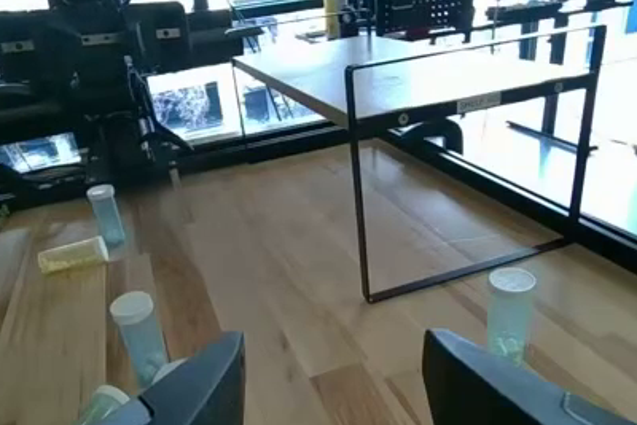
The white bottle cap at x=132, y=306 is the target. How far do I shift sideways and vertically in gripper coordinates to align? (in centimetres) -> 11.5 cm to the left; 8.8 cm down
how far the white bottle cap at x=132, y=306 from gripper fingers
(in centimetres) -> 25.1 cm
